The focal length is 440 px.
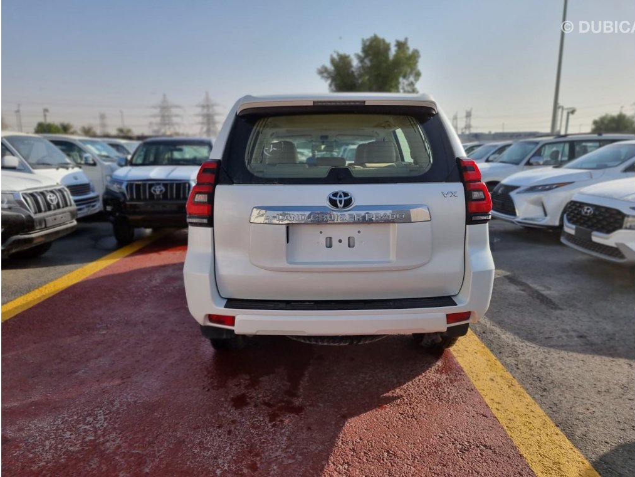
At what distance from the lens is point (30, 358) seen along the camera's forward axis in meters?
3.17

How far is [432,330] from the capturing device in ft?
7.85

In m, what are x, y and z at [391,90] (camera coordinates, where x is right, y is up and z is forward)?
(6.91, 13.85, 41.54)

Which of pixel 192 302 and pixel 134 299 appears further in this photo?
pixel 134 299

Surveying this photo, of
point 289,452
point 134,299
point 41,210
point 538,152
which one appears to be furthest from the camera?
point 538,152

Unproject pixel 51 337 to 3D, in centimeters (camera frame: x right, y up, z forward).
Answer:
(-208, -78, 350)

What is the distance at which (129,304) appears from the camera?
13.7ft

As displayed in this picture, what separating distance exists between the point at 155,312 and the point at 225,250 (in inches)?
77.0

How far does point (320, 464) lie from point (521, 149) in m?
10.0

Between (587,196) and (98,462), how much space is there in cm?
551

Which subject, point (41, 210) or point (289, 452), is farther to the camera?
point (41, 210)

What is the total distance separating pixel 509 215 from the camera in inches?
286

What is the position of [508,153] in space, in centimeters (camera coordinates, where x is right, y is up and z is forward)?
(456, 203, 1062)

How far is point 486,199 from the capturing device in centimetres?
246

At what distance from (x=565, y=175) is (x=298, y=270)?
6.13 metres

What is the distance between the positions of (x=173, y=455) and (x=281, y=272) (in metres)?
1.03

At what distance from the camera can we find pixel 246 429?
2.35 m

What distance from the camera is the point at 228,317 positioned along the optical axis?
240 cm

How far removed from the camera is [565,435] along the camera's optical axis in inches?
91.5

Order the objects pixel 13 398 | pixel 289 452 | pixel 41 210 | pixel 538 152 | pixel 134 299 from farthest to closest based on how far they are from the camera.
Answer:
pixel 538 152 → pixel 41 210 → pixel 134 299 → pixel 13 398 → pixel 289 452

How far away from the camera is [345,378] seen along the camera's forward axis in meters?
2.88

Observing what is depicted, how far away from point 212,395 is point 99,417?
24.0 inches

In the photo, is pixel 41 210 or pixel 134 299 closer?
pixel 134 299
